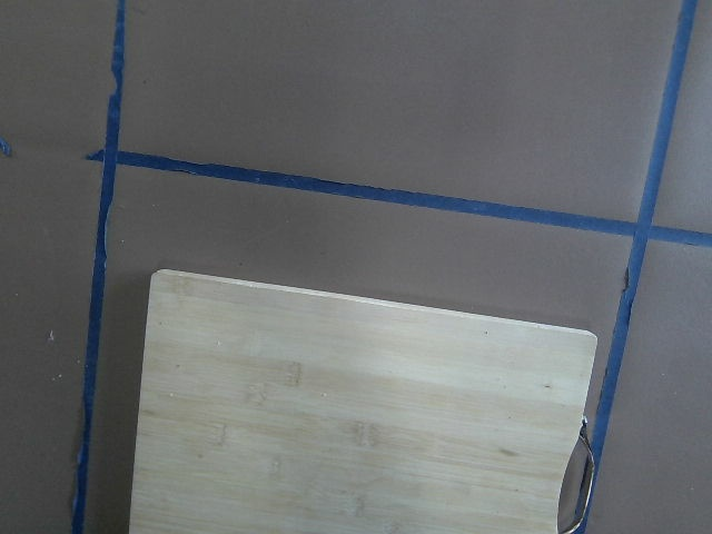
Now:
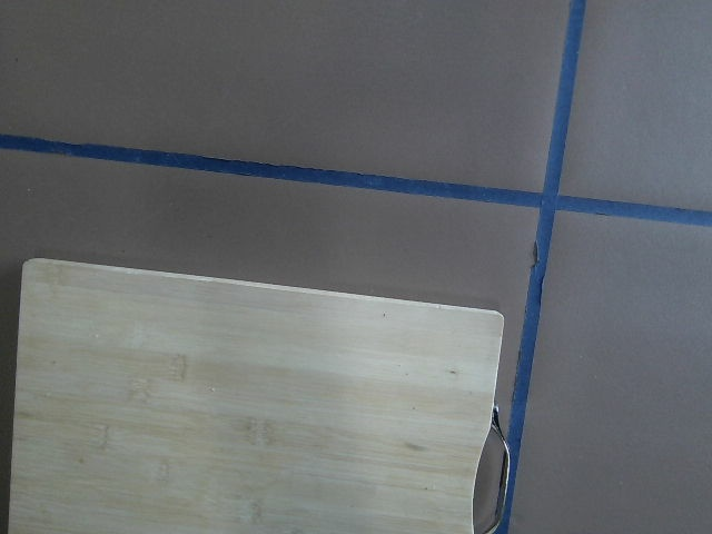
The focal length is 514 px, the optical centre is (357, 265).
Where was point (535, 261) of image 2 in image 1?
[626, 286]
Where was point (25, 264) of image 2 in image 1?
[153, 275]
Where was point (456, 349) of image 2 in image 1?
[551, 366]
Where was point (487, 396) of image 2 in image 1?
[578, 409]
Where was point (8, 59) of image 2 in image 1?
[137, 81]
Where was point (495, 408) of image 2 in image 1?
[584, 420]
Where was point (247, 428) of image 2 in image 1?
[354, 431]
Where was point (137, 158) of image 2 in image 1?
[257, 178]
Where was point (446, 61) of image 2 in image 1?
[553, 96]
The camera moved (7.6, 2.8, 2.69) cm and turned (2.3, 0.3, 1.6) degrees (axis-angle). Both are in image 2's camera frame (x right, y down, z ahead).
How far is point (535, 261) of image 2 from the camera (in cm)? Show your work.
Match in image 1: (626, 286)
Lens distortion: small
Corrected for the turn = (626, 286) rotated by (-2.3, -0.3, -1.6) degrees = (624, 299)
Disparity in x = 624 - 535 = 89 px
Pixels from centre = 624 - 357 = 267 px
Depth = (focal length × move right - pixels from centre × move ahead) / disparity = (514 × 7.6 - 267 × 2.69) / 89 = (3906.4 - 718.23) / 89 = 3188.17 / 89 = 35.8 cm
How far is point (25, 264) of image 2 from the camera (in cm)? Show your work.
Match in image 1: (153, 275)
Lens distortion: small
Corrected for the turn = (153, 275) rotated by (-2.3, -0.3, -1.6) degrees = (150, 301)
Disparity in x = 150 - 25 = 125 px
Pixels from centre = 150 - 357 = -207 px
Depth = (focal length × move right - pixels from centre × move ahead) / disparity = (514 × 7.6 - (-207) × 2.69) / 125 = (3906.4 - (-556.83)) / 125 = 4463.23 / 125 = 35.7 cm
